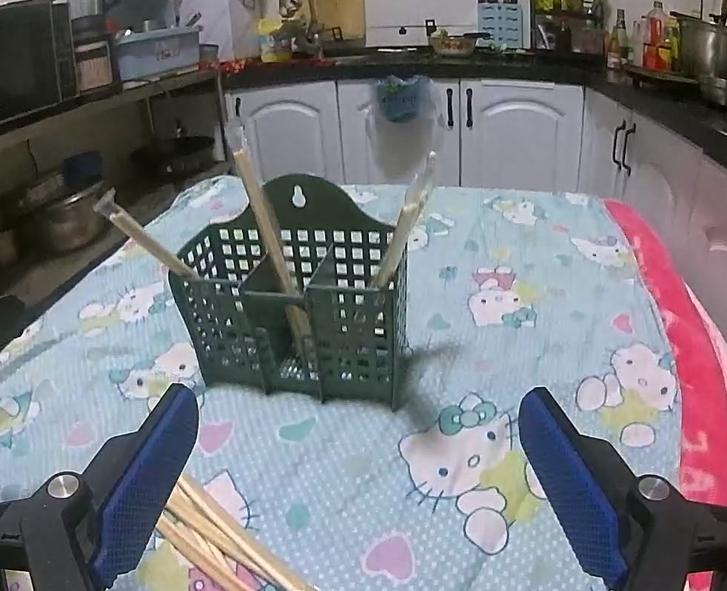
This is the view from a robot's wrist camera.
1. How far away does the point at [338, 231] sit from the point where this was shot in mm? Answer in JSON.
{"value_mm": 369}
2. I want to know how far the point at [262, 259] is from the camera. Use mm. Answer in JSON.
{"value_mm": 354}
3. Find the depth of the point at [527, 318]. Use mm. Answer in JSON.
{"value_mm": 434}
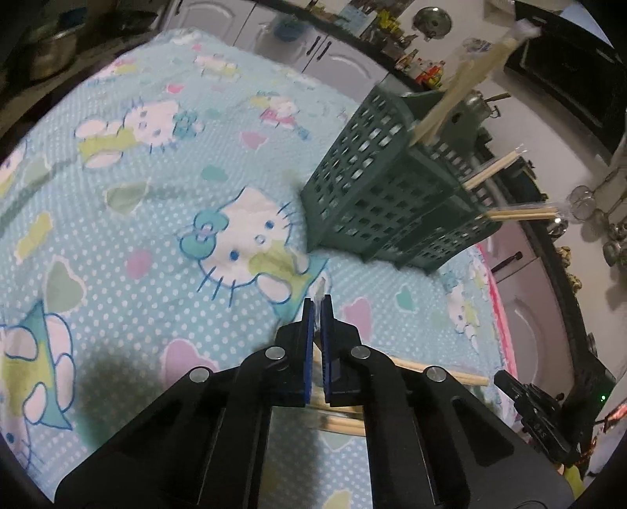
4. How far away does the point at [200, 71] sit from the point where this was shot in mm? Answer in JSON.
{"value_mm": 255}
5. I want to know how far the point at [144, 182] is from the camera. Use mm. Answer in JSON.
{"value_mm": 135}
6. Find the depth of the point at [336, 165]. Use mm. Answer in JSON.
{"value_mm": 180}
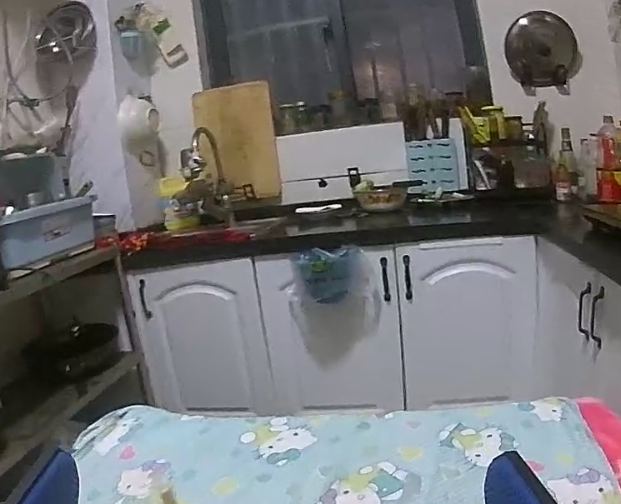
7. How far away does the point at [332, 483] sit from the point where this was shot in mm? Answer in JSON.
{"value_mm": 561}
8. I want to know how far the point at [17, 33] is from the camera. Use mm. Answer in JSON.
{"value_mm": 1529}
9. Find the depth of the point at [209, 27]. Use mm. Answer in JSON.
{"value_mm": 2061}
